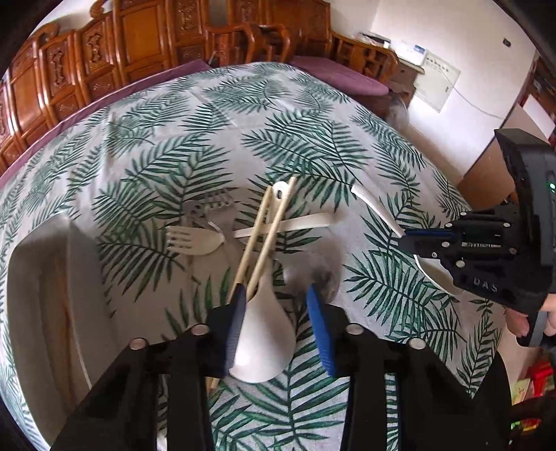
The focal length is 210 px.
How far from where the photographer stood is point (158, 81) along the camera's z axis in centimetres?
60.7

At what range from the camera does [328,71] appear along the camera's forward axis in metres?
0.726

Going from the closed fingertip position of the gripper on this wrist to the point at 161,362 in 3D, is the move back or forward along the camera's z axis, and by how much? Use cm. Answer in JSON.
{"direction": "back", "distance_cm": 6.9}

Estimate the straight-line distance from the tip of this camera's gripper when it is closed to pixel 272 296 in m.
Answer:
0.019

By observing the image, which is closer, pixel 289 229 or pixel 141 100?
pixel 289 229

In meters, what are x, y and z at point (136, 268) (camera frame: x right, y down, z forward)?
(-0.123, 0.028, 0.156)

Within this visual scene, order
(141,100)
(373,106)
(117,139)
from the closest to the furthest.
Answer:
(117,139), (141,100), (373,106)

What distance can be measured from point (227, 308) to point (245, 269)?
7.3 cm

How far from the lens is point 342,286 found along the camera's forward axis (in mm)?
172

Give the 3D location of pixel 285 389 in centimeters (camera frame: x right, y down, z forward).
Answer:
(0.5, 11.1, 12.6)

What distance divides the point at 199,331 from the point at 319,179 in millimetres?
201

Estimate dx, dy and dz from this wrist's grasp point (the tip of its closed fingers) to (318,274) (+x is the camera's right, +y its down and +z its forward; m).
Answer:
(0.034, -0.003, 0.043)

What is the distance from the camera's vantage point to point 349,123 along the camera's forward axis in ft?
1.031

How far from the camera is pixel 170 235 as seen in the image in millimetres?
176

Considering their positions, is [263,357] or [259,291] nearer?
[263,357]

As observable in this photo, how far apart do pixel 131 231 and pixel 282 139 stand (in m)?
0.212

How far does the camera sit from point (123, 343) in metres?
0.123

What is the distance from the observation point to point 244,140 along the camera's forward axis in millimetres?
253

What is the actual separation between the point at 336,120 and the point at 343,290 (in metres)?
0.285

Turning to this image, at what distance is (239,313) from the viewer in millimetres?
98

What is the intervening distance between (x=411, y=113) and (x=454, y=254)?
5.714ft

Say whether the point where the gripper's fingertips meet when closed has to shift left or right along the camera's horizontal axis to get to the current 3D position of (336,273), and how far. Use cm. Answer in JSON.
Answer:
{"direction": "right", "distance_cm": 5.0}

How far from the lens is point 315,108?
327mm

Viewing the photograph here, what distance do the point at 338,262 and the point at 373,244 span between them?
45 mm

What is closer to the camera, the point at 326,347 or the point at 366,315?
the point at 326,347

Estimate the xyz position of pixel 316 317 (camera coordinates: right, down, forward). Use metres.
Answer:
(0.019, 0.039, 0.096)

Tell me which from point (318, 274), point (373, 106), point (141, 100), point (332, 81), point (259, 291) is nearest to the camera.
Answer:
point (259, 291)
